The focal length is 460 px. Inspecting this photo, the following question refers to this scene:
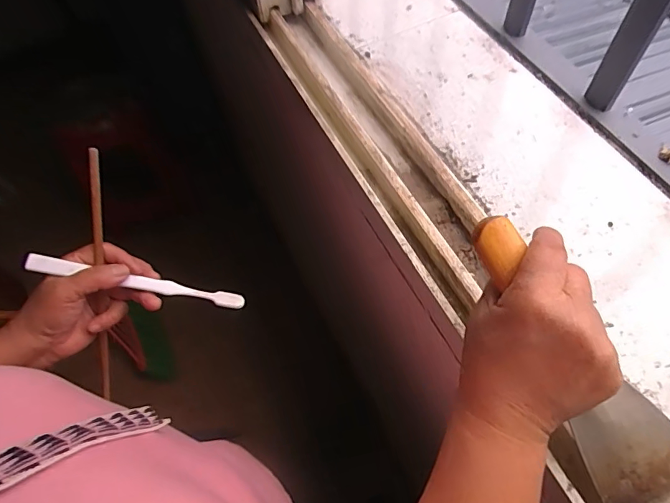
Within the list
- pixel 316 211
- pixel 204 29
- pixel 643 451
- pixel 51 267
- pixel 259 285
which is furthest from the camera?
pixel 259 285

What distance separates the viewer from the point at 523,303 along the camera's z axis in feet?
0.795

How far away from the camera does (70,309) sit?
15.14 inches

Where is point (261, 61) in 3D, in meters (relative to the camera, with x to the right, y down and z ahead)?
(-0.195, -0.502, 1.206)

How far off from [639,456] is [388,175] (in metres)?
0.276

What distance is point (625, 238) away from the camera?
0.386 meters

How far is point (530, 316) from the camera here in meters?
0.239

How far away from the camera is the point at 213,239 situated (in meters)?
1.546

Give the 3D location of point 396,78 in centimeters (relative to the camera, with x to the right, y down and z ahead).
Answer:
(6.7, -18.9, 49.8)

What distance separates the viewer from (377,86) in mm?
483

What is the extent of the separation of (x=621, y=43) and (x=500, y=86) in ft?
0.370

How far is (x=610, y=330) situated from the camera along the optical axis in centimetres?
34.8

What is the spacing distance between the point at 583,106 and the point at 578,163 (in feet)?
0.245

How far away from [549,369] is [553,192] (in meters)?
0.224

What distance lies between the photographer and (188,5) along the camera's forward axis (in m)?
1.167

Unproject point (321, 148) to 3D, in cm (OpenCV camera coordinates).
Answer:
(-3.7, -28.8, 127.9)

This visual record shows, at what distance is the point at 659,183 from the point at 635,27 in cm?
13.7

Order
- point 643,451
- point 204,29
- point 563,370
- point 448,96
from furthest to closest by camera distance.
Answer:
point 204,29
point 448,96
point 643,451
point 563,370

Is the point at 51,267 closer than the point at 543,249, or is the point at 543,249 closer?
the point at 543,249

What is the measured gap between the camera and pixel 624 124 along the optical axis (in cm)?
44.1

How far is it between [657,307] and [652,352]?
3.9 centimetres

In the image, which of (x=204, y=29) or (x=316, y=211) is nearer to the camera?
(x=204, y=29)

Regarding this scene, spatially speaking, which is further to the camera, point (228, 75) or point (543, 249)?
point (228, 75)
